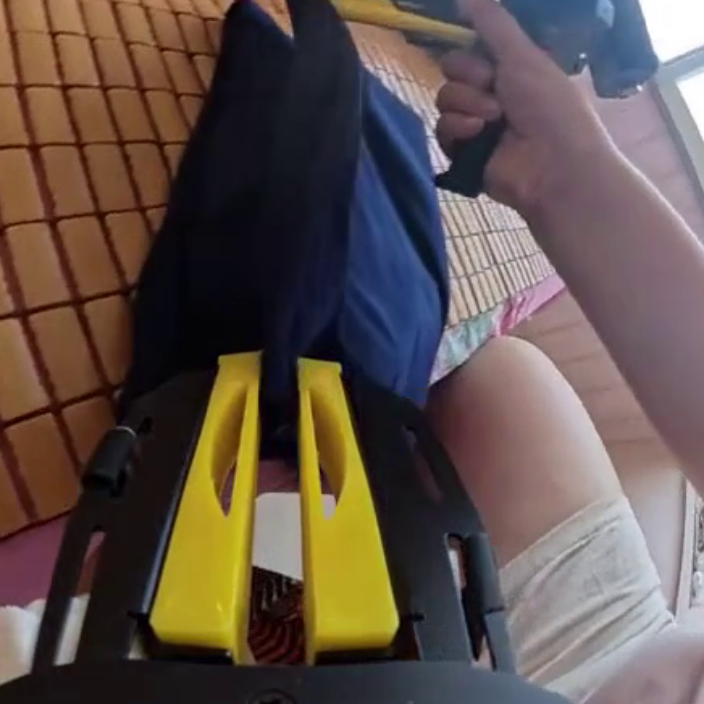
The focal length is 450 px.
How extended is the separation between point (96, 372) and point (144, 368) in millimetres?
22

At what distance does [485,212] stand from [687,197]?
1323mm

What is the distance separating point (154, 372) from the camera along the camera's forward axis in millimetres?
186

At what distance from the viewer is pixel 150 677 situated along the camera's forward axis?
0.045m

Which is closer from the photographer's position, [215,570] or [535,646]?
[215,570]

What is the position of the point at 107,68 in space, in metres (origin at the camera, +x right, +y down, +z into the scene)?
(-0.139, -0.170, 0.213)

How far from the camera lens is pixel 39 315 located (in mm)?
163

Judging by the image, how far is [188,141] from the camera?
0.790 feet

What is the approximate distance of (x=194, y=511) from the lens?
75 millimetres

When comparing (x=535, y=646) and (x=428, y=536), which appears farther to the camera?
(x=535, y=646)

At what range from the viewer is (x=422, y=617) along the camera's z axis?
0.209 ft

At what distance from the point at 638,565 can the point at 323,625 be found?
0.356 metres

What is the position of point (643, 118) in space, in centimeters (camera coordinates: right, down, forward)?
(107.2, -82.3, 134.6)

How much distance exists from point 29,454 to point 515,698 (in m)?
0.180

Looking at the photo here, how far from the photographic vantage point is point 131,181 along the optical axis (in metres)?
0.211

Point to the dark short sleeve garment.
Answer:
[317,210]

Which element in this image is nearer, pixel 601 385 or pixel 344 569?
pixel 344 569

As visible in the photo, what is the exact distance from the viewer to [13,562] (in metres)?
0.139
